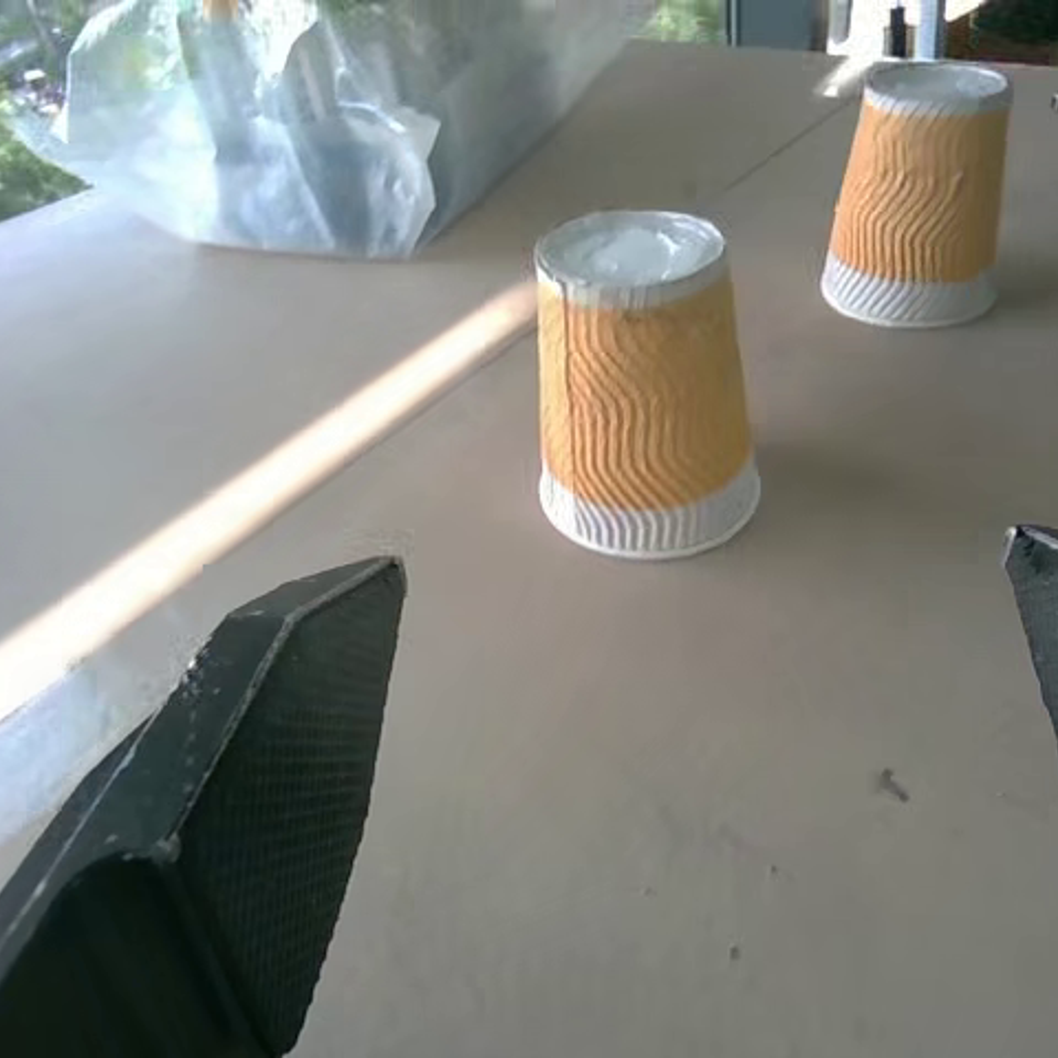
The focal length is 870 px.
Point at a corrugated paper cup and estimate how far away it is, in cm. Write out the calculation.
Location: (649, 446)
Edges: (645, 212), (651, 555)
Span in pixels = sqrt((651 - 645)**2 + (555 - 212)**2) = 343 px
Real span ~ 10.2 cm
Depth = focal length * real span / span in pixels = 870 * 10.2 / 343 = 25.9 cm
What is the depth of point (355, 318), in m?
0.410
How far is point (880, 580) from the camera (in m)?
0.253
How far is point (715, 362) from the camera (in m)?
0.251
